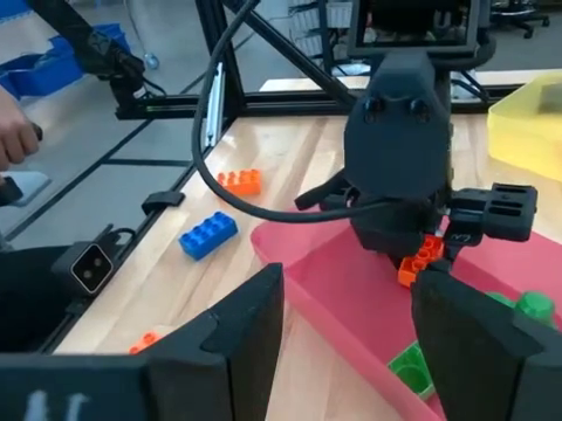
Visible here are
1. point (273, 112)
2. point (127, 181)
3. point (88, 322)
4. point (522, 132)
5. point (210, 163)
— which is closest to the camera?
point (88, 322)

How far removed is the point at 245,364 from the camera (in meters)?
0.067

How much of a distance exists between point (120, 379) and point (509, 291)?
388 millimetres

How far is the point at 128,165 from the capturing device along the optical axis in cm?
264.8

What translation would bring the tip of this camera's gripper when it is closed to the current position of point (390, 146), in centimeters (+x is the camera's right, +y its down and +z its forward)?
(4.4, -5.5, 10.3)

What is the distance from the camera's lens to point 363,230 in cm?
28.0

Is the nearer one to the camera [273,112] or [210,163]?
[210,163]

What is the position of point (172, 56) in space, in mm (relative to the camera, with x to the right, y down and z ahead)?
(-1063, -1520, 3808)

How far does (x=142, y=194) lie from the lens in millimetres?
2311

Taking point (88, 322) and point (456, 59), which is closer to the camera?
point (456, 59)

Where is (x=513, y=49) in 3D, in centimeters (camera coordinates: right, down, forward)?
(194.9, -135.3, 301.6)

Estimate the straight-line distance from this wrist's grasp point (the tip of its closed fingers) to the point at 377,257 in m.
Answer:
0.312

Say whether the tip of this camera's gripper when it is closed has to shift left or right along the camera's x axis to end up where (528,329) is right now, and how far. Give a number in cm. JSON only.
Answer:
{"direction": "right", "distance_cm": 2.5}

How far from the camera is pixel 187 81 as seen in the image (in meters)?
3.256

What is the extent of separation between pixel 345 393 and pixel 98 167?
2.759m

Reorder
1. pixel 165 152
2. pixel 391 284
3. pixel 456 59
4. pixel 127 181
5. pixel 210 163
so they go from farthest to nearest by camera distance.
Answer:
pixel 165 152 → pixel 127 181 → pixel 210 163 → pixel 391 284 → pixel 456 59

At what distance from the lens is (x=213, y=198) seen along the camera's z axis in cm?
55.4

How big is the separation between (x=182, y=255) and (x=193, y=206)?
0.097m

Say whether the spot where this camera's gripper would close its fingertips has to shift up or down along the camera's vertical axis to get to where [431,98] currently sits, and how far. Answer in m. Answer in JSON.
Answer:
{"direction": "up", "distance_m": 0.077}

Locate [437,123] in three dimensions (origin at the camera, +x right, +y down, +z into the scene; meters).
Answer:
(0.083, -0.046, 0.195)

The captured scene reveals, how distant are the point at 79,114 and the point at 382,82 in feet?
13.144

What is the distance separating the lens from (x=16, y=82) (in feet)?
10.444

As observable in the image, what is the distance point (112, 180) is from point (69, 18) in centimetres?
195.1

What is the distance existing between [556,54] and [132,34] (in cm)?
386.3

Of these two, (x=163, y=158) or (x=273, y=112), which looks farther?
(x=163, y=158)

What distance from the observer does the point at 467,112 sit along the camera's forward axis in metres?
0.613

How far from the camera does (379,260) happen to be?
0.403m
